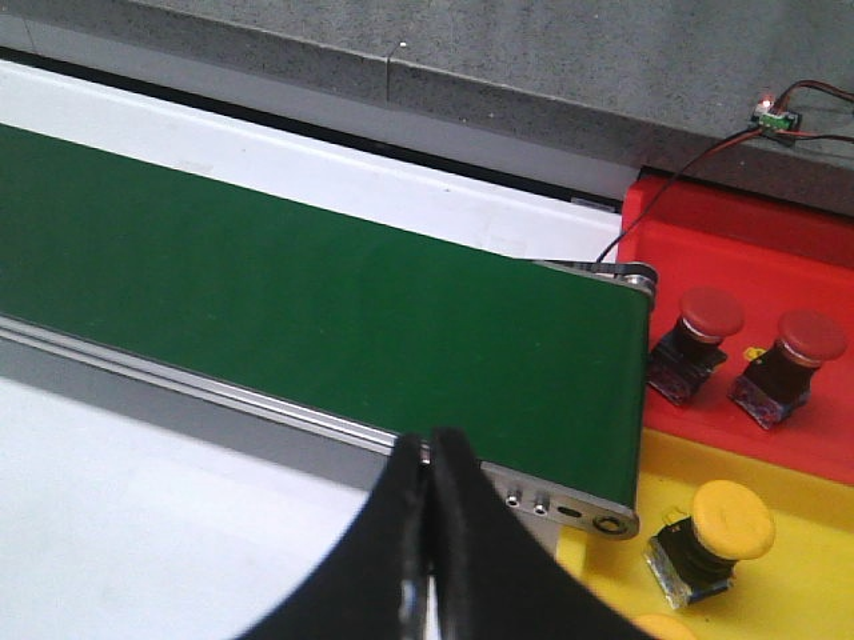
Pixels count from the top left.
The off-center distance of the yellow tray located at (793, 592) from the gripper centerline is 196 millimetres right.
The gripper's remaining advance to be level with the yellow button located at (734, 523) is 151 millimetres.
You point straight at the yellow button located at (734, 523) after moving 138 millimetres right and 128 millimetres down.
The axial distance from the jaws to the yellow tray located at (793, 592) is 184 millimetres.
